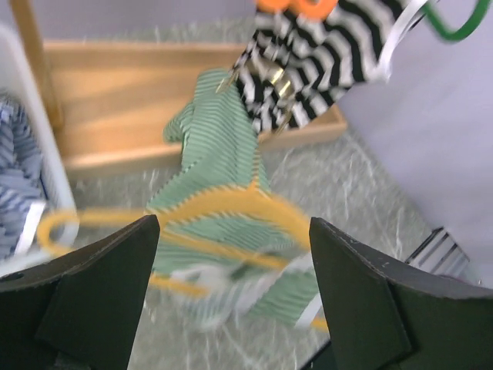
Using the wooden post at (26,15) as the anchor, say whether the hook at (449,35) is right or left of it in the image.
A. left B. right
B

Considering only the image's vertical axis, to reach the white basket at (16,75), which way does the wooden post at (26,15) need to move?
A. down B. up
A

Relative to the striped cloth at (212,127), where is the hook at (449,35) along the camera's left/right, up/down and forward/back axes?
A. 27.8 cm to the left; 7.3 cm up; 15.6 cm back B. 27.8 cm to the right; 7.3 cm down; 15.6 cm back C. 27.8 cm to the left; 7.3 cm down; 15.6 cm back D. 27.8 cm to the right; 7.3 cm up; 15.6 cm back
D

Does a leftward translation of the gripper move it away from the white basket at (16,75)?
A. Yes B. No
B

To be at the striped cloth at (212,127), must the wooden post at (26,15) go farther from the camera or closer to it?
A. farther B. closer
A

